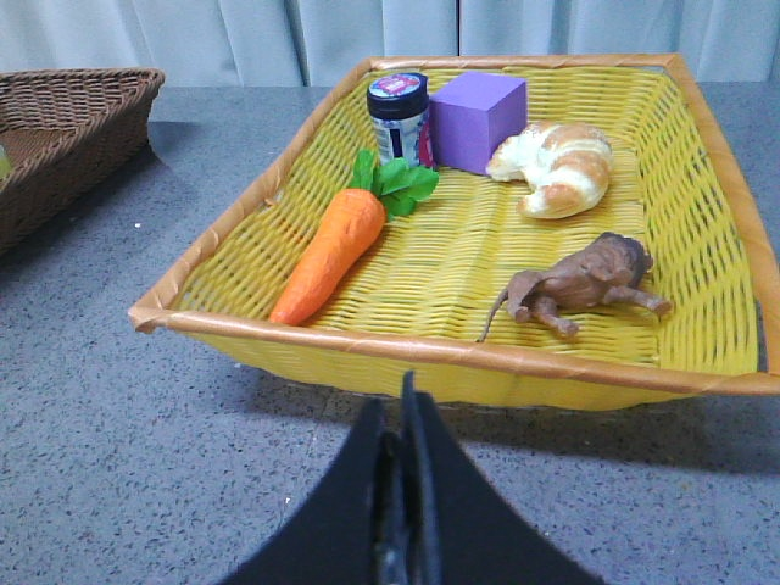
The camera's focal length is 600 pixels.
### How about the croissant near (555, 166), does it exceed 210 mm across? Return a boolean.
False

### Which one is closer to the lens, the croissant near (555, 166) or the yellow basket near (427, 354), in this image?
yellow basket

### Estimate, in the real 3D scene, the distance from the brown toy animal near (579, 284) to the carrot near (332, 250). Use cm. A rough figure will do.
15

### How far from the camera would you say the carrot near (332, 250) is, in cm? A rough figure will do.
38

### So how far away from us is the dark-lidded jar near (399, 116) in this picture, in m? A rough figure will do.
0.45

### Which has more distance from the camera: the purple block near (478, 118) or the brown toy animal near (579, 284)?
purple block

